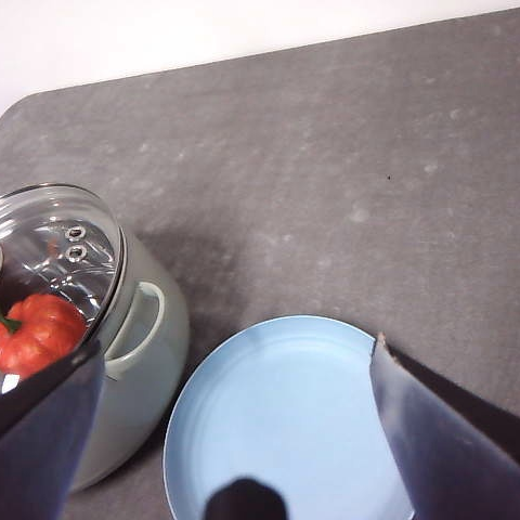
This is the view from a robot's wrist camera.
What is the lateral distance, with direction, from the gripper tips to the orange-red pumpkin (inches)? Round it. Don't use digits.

Left: six inches.

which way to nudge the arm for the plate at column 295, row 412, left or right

Right.

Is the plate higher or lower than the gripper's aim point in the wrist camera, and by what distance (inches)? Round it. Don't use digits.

Down: seven inches.

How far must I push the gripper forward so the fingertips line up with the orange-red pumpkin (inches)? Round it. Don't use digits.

Ten inches.

